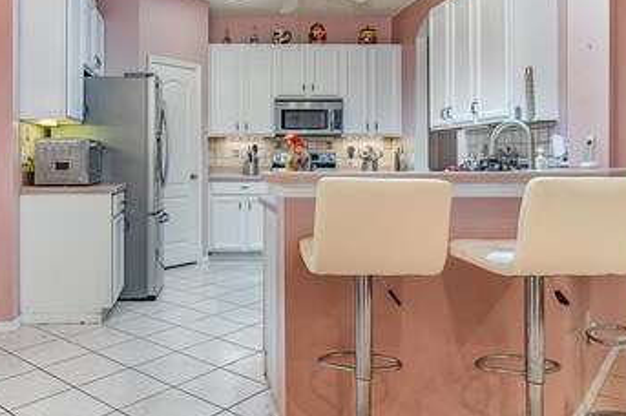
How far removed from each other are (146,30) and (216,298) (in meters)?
2.63

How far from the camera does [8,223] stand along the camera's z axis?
3141 millimetres

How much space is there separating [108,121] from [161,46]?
4.72 feet

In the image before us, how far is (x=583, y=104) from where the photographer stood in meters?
3.29

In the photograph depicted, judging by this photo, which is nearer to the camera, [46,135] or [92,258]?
[92,258]

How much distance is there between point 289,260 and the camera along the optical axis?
2109 millimetres

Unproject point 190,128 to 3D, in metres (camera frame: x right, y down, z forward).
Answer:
(-1.29, -0.83, 5.38)

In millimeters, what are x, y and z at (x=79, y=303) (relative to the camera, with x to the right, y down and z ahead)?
(-1571, 648, 3417)

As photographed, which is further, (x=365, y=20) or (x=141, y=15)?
(x=365, y=20)

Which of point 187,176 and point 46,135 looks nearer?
point 46,135

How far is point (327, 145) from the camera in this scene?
6.50 m

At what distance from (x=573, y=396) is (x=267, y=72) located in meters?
4.45

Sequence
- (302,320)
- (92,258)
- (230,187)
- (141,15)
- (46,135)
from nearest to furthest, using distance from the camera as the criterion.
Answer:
(302,320), (92,258), (46,135), (141,15), (230,187)

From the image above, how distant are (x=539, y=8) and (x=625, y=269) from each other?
2.29m

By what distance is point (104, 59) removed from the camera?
4.75 metres

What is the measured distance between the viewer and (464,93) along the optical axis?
14.3ft

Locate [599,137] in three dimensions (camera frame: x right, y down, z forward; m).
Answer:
(1.50, -0.40, 3.22)

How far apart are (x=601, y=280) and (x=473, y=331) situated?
3.64ft

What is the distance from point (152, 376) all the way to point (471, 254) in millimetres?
1714

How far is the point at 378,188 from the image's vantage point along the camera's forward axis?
168 cm

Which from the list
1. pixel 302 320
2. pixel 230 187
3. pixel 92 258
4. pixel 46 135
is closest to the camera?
pixel 302 320

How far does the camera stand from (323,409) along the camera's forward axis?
7.25 feet

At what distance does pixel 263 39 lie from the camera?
6232mm
